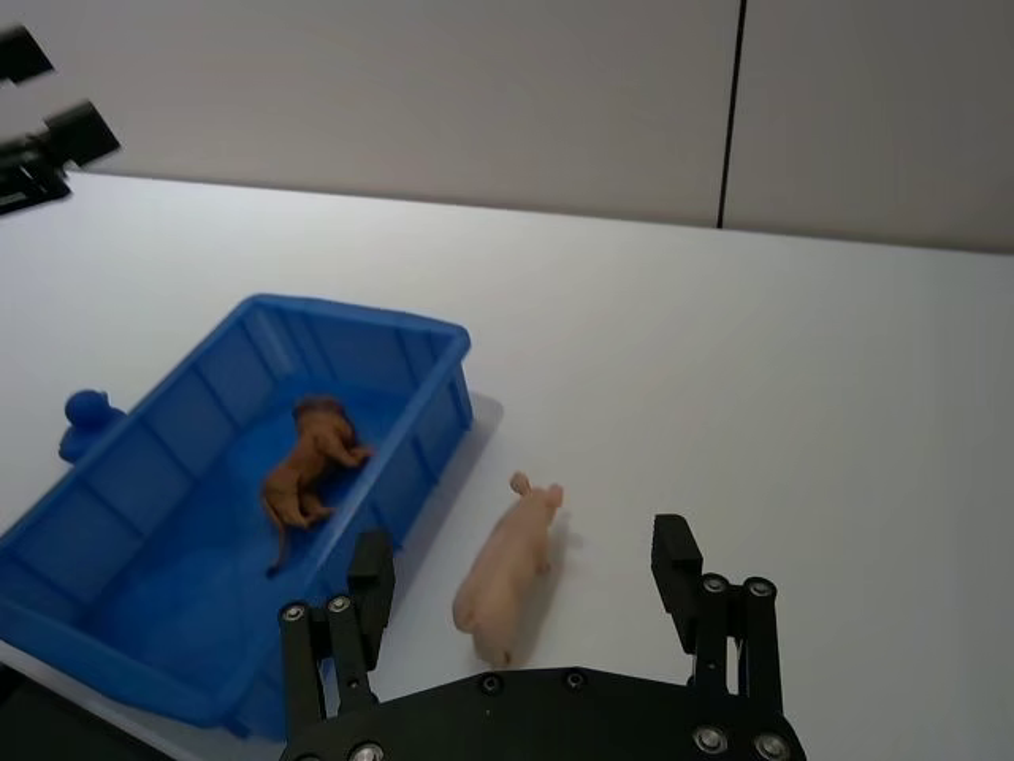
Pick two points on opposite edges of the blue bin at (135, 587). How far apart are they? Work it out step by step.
Real size ≈ 24.9 cm
Opposite edges: (107, 693), (344, 305)
Size in pixels = √((344 - 107)² + (693 - 305)²) = 455 px
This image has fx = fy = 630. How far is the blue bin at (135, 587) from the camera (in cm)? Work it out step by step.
Distance = focal length × real size / size in pixels = 630 × 24.9 / 455 = 34.5 cm
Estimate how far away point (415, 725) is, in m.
0.106
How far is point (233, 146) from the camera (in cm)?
71.8
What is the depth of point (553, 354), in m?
0.467
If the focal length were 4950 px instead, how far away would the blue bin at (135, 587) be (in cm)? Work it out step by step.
Distance = focal length × real size / size in pixels = 4950 × 24.9 / 455 = 270.9 cm
